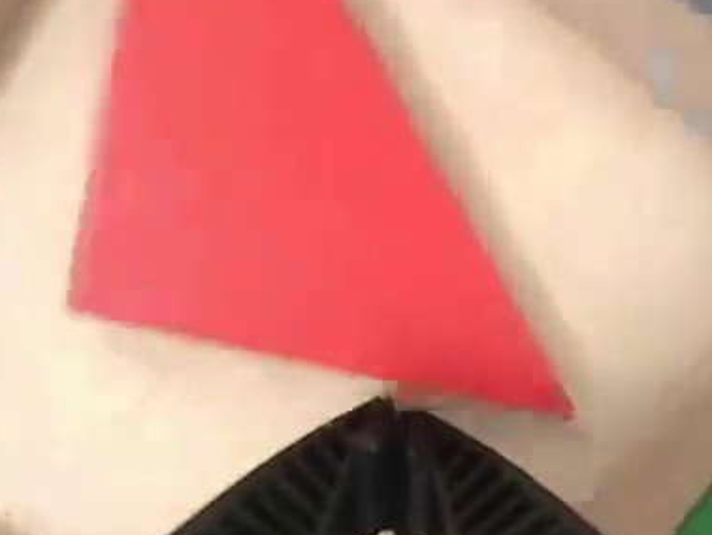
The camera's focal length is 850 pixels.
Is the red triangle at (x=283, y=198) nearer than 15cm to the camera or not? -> yes
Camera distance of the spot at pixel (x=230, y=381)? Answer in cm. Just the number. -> 12.7
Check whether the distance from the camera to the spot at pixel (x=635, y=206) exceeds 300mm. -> no
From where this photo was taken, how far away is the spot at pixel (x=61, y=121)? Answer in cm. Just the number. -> 12.2
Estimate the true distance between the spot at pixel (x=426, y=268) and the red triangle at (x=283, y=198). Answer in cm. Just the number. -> 2.2
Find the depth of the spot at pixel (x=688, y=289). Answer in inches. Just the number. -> 4.6
